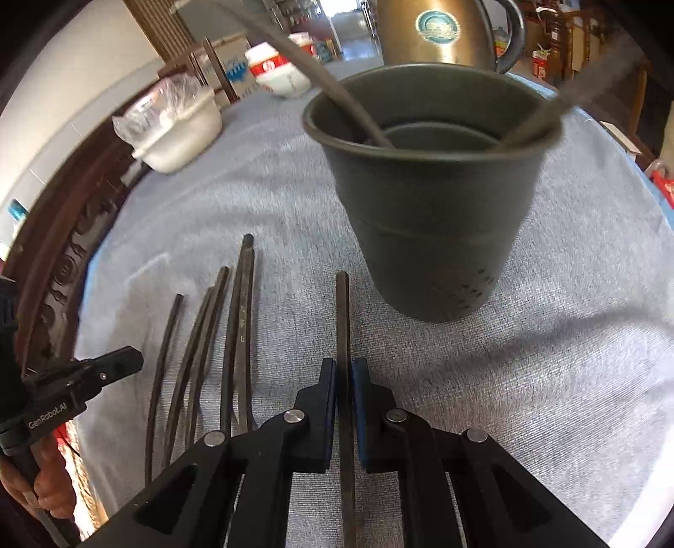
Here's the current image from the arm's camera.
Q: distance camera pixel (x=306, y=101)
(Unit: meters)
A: 0.309 m
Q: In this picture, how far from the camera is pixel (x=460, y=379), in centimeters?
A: 11.0 cm
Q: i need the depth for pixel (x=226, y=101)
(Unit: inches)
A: 40.8 in
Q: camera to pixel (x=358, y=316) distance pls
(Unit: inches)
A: 5.5 in
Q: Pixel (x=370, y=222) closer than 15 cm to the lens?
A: Yes
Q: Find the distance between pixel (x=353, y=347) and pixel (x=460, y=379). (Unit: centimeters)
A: 5.7 cm
